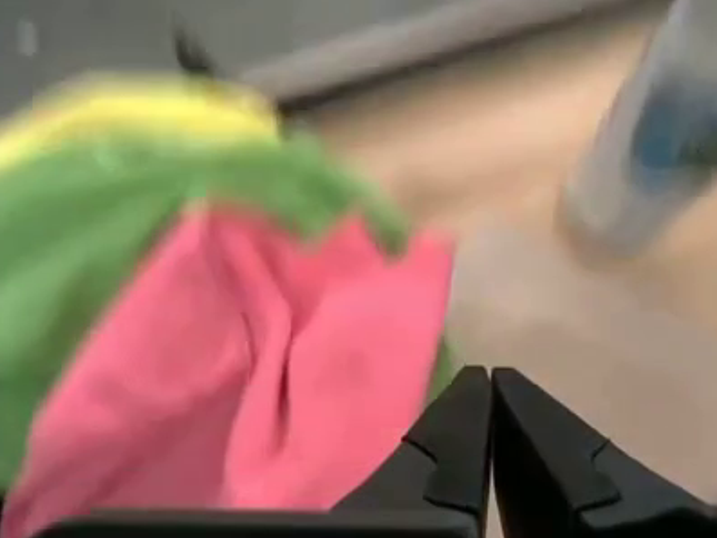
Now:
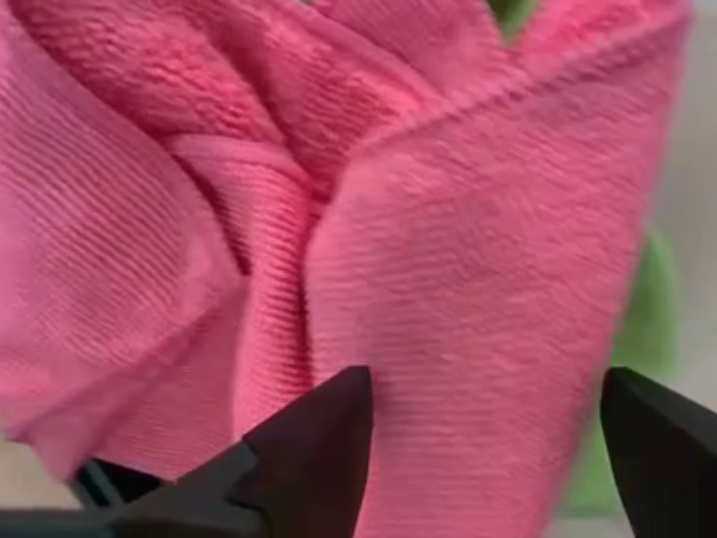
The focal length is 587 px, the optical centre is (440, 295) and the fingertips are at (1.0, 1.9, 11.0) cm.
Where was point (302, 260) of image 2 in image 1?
[287, 350]
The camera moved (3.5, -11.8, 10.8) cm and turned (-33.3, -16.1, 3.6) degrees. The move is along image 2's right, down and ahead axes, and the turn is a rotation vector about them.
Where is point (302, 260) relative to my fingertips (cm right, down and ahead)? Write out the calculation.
Match in image 1: (287, 350)
Lens distortion: small
Corrected for the turn = (287, 350) rotated by (33.3, 16.1, -3.6) degrees = (444, -9)
Parallax in y = -9 - 260 = -269 px
Pixels from centre = -9 - 295 = -304 px
Depth = (focal length * move down - pixels from centre * move ahead) / parallax = (587 * (-11.8) - (-304) * 10.8) / (-269) = (-6926.6 - (-3283.2)) / (-269) = -3643.4 / (-269) = 13.5 cm
Right of the camera = (x - centre x) * depth / focal length = (302 - 440) * 13.5 / 587 = -3.2 cm
Down from the camera = (y - centre y) * depth / focal length = (260 - 295) * 13.5 / 587 = -0.8 cm
From the fingertips = (right, down, depth) - fingertips = (-3.2, -0.8, 13.5) - (1.0, 1.9, 11.0) = (-4.2, -2.7, 2.5) cm
Is that point where the fingertips would close? no
